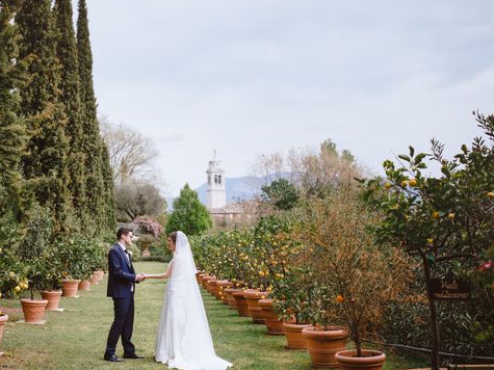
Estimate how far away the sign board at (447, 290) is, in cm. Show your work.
Edges: (430, 288), (470, 288)
Real size: about 34.9 cm
Size in pixels = 470 - 430 = 40 px
Focal length: about 600 px
Distance = focal length * real size / size in pixels = 600 * 34.9 / 40 = 523.5 cm
